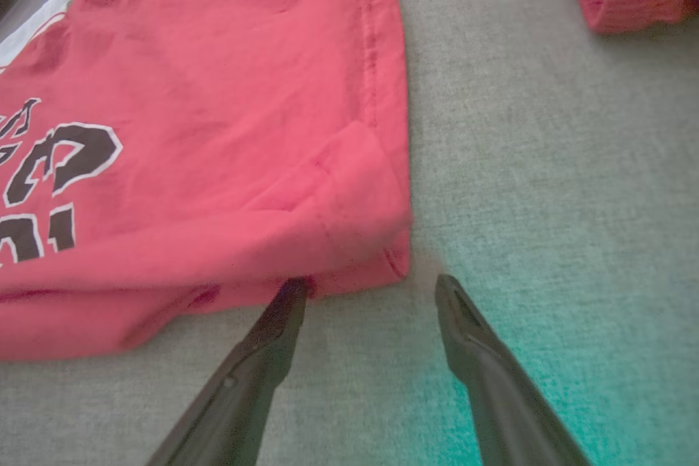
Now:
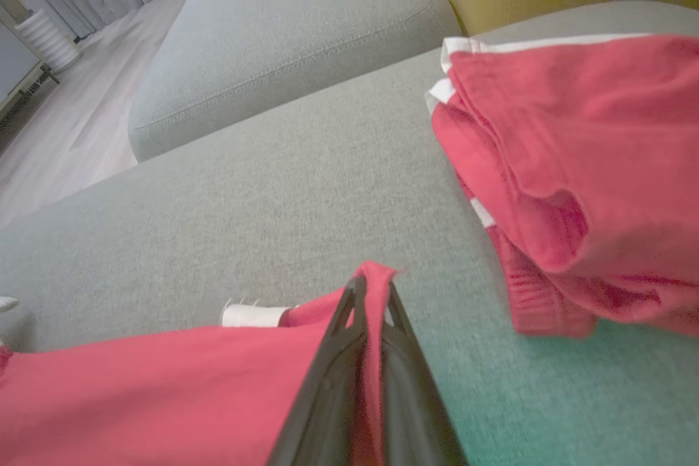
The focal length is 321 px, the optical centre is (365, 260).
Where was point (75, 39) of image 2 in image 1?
out of view
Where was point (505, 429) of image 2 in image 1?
[581, 119]
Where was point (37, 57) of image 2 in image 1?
out of view
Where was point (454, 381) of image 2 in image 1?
[524, 84]
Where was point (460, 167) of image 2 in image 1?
out of view
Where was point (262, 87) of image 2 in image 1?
out of view
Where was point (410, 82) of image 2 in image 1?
out of view
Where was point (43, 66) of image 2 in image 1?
out of view
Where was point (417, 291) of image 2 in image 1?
[480, 19]
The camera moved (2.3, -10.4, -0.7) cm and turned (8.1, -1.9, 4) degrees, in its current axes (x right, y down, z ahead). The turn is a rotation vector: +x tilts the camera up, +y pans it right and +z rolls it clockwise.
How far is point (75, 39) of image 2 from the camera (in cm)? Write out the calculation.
In image 1: out of view, so can't triangulate
Depth ≈ 291.0 cm
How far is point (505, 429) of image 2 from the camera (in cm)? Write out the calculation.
In image 1: (581, 119)
Lens distortion: small
Without the rotation = (581, 119) rotated by (-8.1, 1.9, -4) degrees = (576, 154)
Shift in y = 154 − 429 = -275 px
Pixels from centre = 154 − 260 = -106 px
Depth = (focal length × move down − pixels from centre × move ahead) / shift = (321 × (-10.4) − (-106) × (-0.7)) / (-275) = (-3338.4 − 74.2) / (-275) = -3412.6 / (-275) = 12.4 cm
